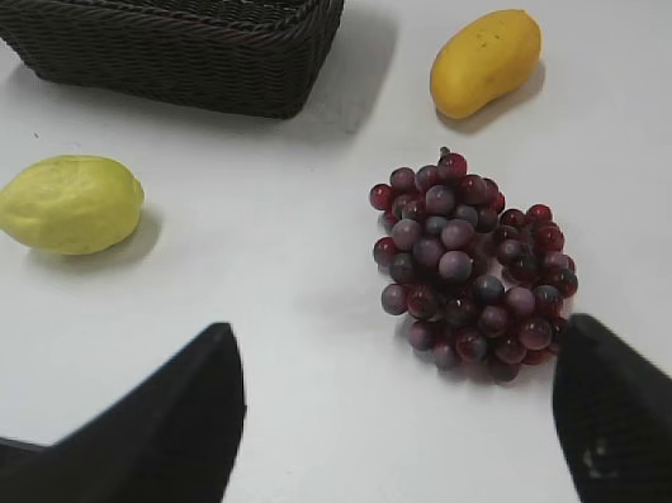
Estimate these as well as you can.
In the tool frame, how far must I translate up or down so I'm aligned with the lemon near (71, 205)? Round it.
Down by 8 centimeters.
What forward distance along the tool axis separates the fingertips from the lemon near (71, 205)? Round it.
30 centimeters.
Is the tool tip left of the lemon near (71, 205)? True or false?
False.
